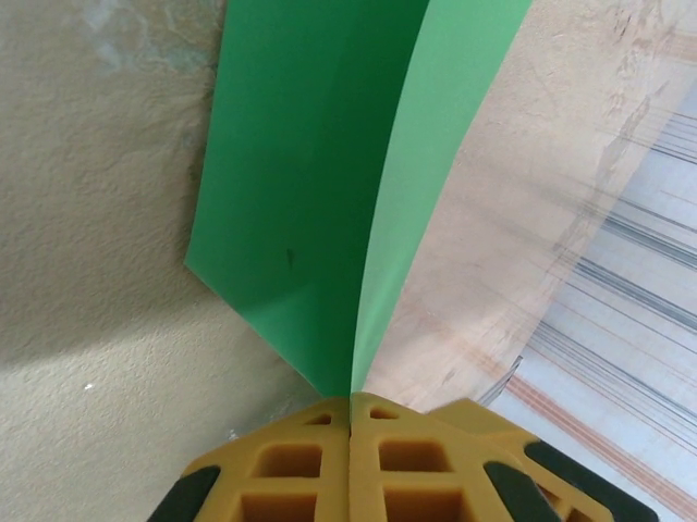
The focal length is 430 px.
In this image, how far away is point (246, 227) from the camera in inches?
3.01

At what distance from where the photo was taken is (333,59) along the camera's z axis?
6.2 centimetres

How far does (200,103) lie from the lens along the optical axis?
7.3cm

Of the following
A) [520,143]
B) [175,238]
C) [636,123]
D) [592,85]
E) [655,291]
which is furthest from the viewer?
[655,291]

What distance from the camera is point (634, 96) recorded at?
0.30 meters

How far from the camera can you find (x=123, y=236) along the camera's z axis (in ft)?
0.25

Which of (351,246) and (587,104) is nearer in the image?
(351,246)

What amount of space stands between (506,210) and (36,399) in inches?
8.48

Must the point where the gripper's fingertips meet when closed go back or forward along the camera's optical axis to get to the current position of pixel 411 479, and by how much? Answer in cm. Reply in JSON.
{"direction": "back", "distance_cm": 3.4}

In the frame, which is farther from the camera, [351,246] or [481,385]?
[481,385]

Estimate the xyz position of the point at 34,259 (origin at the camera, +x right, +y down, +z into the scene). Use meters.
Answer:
(-0.049, 0.000, 0.067)

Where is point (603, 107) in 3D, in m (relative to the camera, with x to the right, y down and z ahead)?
(0.162, -0.094, 0.261)

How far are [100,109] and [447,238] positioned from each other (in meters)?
0.15

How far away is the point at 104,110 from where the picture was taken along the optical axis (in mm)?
63

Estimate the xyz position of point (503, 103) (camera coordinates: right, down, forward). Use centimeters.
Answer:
(6.0, -5.8, 15.9)

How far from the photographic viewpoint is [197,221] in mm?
81

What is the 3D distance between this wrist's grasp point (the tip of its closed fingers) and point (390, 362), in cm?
12.9

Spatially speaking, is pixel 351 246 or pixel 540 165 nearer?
pixel 351 246

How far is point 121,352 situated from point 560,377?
2.296 feet

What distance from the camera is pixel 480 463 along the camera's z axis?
0.06 meters

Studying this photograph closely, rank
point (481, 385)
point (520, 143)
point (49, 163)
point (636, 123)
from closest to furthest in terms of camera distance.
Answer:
point (49, 163) < point (520, 143) < point (636, 123) < point (481, 385)

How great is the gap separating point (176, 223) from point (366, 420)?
0.05 m

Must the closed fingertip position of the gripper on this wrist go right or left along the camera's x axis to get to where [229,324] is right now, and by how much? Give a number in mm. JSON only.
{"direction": "left", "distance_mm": 31}

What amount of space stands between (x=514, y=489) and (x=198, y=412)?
9.2cm

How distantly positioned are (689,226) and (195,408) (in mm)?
632

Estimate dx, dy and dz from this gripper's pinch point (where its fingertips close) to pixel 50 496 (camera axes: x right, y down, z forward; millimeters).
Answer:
(-68, 20, 2)

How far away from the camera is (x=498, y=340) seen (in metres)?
0.43
